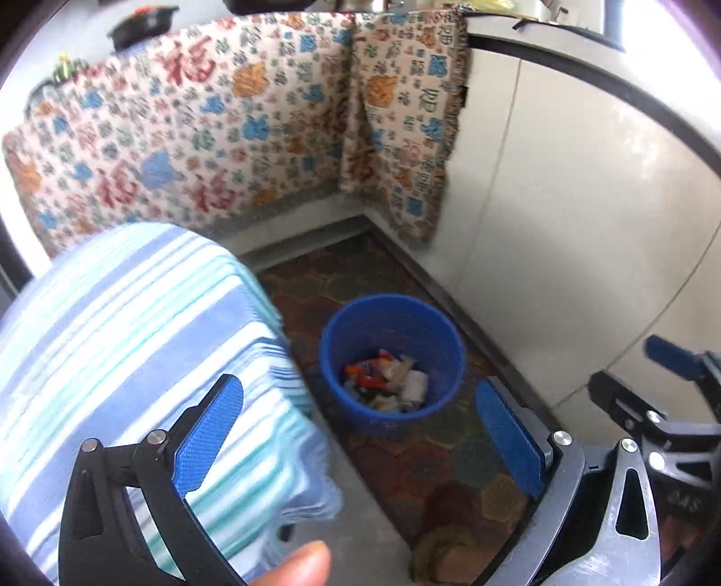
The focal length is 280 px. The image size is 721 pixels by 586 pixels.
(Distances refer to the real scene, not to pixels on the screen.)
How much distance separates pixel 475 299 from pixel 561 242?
0.969 feet

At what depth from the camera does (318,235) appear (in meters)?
0.989

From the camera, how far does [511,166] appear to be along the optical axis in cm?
43.1

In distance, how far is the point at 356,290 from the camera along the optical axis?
89.9 cm

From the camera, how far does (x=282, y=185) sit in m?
0.734

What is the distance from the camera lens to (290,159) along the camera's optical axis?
2.264 feet

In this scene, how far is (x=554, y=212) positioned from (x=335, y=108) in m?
0.612

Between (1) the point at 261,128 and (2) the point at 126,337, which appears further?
(1) the point at 261,128

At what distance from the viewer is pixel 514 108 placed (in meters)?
0.360

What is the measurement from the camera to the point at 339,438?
0.578 meters

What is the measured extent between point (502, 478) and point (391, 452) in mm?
291

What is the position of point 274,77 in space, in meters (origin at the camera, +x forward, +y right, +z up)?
(0.491, -0.201, 0.527)

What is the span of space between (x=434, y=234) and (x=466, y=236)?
4.53 inches

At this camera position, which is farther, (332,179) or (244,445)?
(332,179)

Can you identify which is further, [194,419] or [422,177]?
[422,177]

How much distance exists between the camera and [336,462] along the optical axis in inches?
21.15

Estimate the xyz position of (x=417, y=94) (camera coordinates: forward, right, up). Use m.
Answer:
(0.482, 0.129, 0.442)

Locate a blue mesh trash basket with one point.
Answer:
(390, 360)
